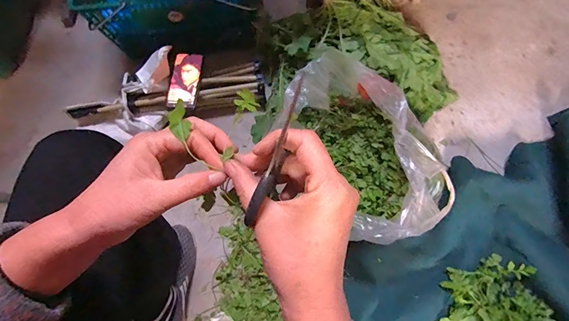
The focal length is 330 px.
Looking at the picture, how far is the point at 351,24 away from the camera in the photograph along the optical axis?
80.6cm

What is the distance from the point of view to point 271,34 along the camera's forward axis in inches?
35.71

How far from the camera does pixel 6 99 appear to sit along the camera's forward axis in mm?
998

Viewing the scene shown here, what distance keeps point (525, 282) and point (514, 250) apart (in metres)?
0.07

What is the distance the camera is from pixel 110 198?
25.2cm

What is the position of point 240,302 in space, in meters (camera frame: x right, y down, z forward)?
(-0.097, 0.314, 0.743)

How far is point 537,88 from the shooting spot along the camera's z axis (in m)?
0.90

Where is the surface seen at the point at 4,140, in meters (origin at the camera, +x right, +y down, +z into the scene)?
(-0.773, -0.055, 0.936)

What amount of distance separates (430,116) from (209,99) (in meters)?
0.59

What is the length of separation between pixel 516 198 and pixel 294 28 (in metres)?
0.68

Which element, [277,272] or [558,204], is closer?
[277,272]

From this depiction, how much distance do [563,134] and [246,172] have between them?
0.90 m

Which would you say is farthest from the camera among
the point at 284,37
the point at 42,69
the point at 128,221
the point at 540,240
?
the point at 42,69

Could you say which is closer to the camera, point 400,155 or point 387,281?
point 400,155

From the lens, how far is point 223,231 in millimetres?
815

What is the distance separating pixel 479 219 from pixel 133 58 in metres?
1.00

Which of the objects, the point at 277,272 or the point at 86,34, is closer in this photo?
the point at 277,272

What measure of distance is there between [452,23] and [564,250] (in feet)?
2.25

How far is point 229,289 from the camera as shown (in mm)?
762

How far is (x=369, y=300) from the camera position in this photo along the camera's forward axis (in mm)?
723

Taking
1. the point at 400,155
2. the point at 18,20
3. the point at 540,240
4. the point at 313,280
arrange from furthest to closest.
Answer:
the point at 18,20
the point at 540,240
the point at 400,155
the point at 313,280

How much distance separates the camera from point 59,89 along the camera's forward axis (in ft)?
3.32

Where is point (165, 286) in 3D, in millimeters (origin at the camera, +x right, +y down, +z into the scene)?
(-234, 248, 664)
